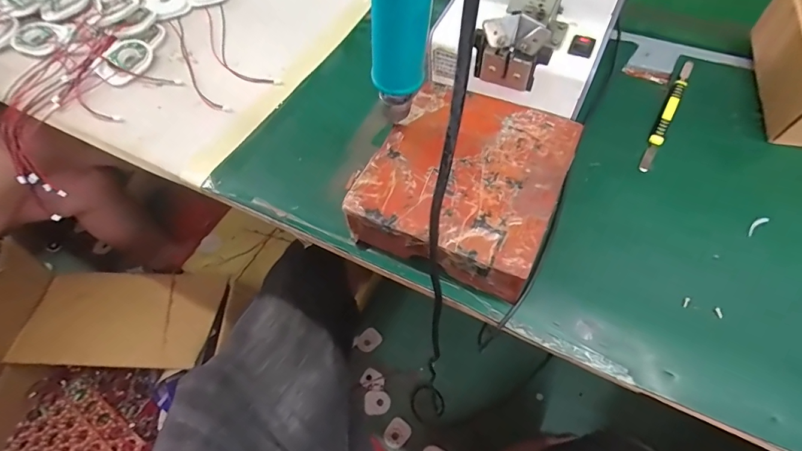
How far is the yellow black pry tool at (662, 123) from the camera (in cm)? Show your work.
Edges: (688, 60), (643, 172)
Actual size parallel to the image plane ≈ 10.6 cm
Apparent size = sqrt((688 - 643)^2 + (172 - 60)^2) = 121 px
Focal length ≈ 410 px
Distance from the camera = focal length * actual size / apparent size = 410 * 10.6 / 121 = 35.9 cm
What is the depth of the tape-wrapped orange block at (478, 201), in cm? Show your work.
Edges: (356, 176), (539, 251)
Actual size parallel to the image plane ≈ 15.0 cm
Apparent size = sqrt((539 - 356)^2 + (251 - 176)^2) = 198 px
Distance from the camera = focal length * actual size / apparent size = 410 * 15.0 / 198 = 31.1 cm
